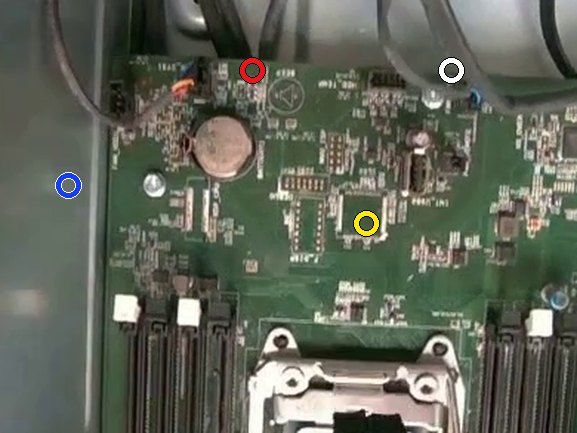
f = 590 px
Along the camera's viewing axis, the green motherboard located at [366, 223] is 20.6cm out.
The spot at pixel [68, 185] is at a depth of 18.9cm.
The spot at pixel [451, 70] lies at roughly 20.6cm from the camera.
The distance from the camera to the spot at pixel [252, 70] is 20.6cm.
